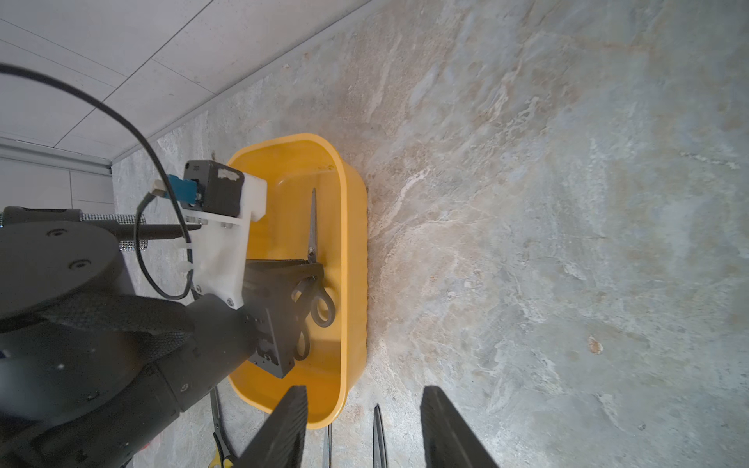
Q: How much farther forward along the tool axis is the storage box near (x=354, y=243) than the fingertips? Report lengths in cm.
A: Roughly 15.0cm ahead of the tips.
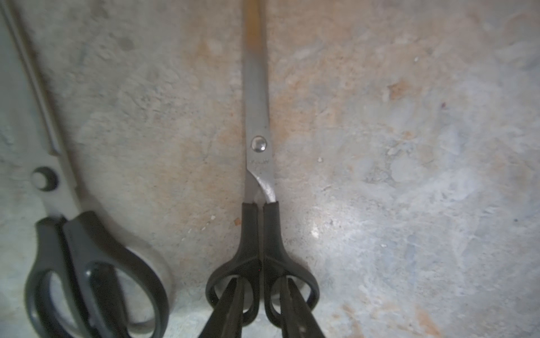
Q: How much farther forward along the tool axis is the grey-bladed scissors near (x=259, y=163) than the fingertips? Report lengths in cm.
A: Roughly 1.3cm ahead of the tips.
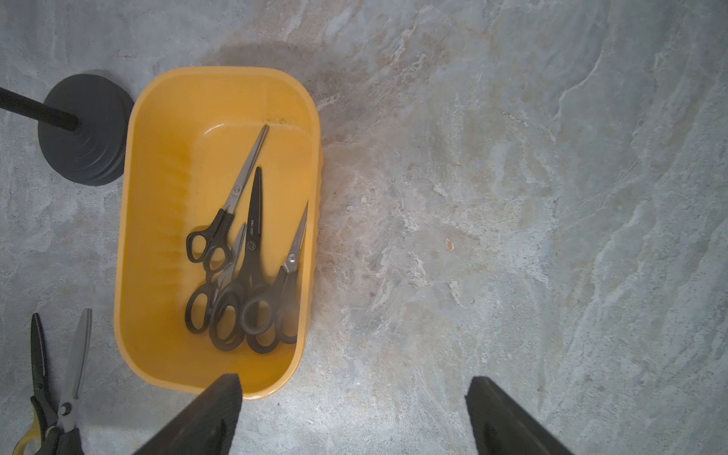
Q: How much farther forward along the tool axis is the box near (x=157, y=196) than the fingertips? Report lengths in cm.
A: Roughly 17.2cm ahead of the tips.
